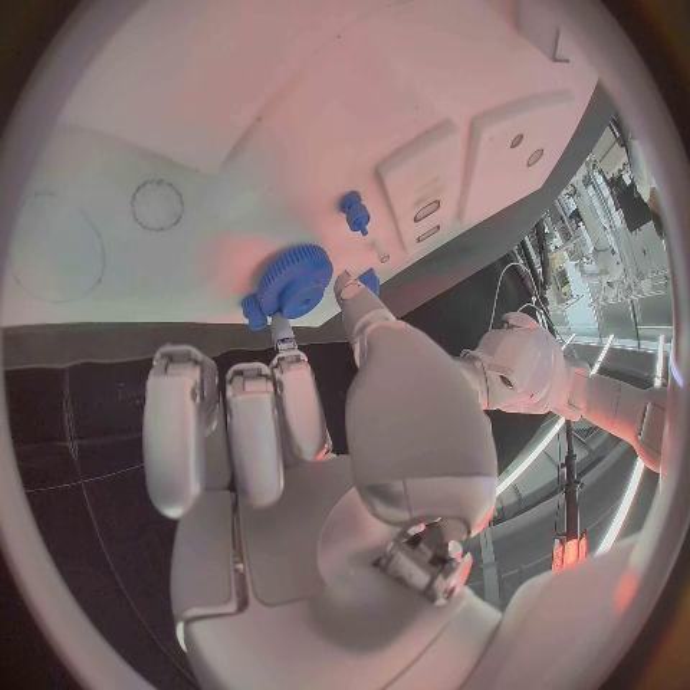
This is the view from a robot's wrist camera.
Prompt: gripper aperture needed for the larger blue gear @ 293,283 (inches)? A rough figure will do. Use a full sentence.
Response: The breadth of the larger blue gear @ 293,283 is about 2 in.

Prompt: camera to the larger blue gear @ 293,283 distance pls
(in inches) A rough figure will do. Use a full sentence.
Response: Measured from the camera, the larger blue gear @ 293,283 is 5 in away.

